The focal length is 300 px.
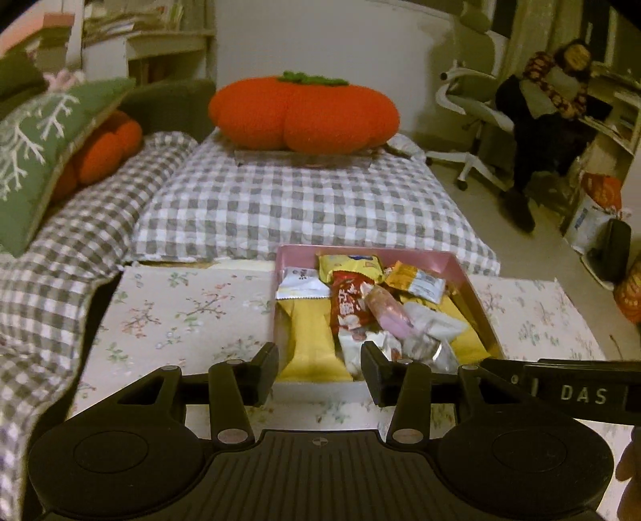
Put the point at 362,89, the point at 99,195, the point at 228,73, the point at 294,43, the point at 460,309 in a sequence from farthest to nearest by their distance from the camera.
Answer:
the point at 228,73
the point at 294,43
the point at 362,89
the point at 99,195
the point at 460,309

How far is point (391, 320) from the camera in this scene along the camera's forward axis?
272mm

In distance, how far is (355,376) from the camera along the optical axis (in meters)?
0.281

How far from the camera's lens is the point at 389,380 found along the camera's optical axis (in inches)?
3.87

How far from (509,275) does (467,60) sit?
1334mm

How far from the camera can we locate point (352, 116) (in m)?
0.432

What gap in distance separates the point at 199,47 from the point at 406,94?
145.5 centimetres

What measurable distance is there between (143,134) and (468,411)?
2.659 feet

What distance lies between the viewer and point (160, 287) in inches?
14.08

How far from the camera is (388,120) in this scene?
1.562ft

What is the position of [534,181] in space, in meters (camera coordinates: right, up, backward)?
(0.969, 0.433, -1.061)

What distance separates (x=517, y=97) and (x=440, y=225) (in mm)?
1361

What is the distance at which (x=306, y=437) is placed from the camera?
61 mm

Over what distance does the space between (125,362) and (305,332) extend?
209mm

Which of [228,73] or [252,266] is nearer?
[252,266]

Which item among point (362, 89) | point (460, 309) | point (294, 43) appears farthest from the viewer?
point (294, 43)

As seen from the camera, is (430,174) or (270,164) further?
(430,174)

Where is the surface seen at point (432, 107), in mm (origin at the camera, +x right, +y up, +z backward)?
(818, 1242, -1836)

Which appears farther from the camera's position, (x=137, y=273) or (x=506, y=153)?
(x=506, y=153)

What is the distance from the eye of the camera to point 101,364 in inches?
10.34

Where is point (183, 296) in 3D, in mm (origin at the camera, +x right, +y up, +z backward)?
(-177, -25, -355)

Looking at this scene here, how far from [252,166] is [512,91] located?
4.975 ft

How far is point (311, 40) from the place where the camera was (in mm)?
1551
